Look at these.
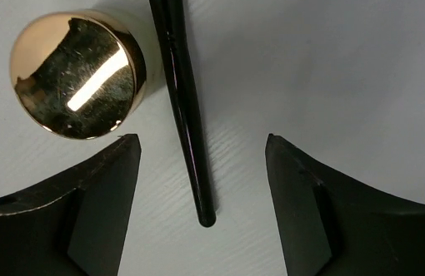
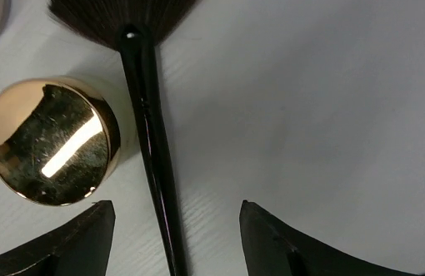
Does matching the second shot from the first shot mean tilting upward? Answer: Yes
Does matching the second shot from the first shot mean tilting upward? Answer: Yes
